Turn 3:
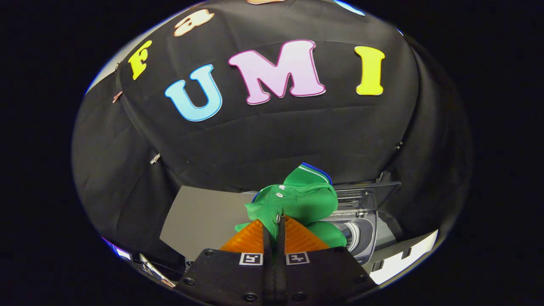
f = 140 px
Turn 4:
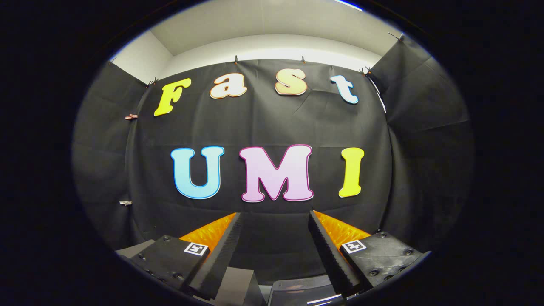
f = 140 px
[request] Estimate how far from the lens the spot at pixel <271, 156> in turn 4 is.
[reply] 54.8 cm
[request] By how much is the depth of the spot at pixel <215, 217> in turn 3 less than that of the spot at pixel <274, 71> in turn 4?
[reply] 25.1 cm
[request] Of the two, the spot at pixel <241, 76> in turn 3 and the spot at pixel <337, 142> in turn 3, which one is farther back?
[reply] the spot at pixel <337, 142> in turn 3
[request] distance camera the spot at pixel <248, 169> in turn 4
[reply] 53.4 cm
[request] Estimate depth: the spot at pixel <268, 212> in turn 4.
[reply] 52.0 cm
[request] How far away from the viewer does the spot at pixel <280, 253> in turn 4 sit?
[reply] 47.4 cm
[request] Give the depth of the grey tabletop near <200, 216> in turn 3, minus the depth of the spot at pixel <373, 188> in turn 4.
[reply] -20.6 cm
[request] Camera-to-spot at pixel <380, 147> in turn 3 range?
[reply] 69.6 cm
